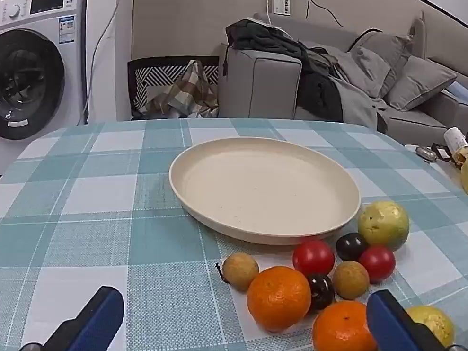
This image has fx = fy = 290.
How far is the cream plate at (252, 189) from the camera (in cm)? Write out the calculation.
Physical size: about 19.2 cm
Edges: (170, 182), (360, 200)
Apparent size = sqrt((360 - 170)^2 + (200 - 182)^2) = 191 px
Distance from the camera = focal length * physical size / apparent size = 290 * 19.2 / 191 = 29.2 cm
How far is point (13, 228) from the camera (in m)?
0.22
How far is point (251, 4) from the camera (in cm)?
137.2
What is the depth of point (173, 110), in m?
1.48
